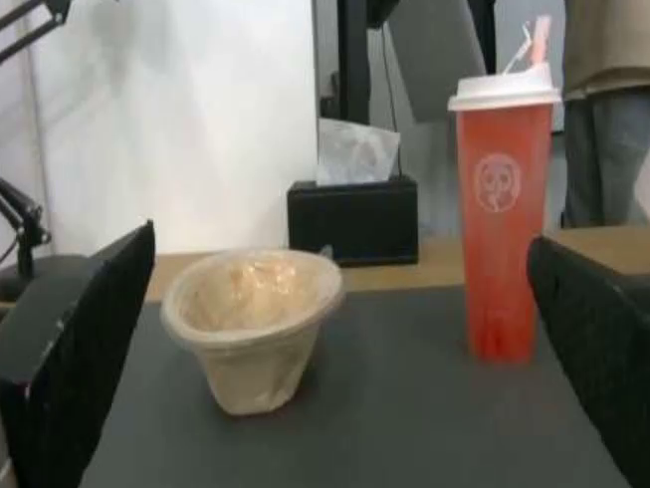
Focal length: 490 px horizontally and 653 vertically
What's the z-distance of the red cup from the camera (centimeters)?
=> 40.6
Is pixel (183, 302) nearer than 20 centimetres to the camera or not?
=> No
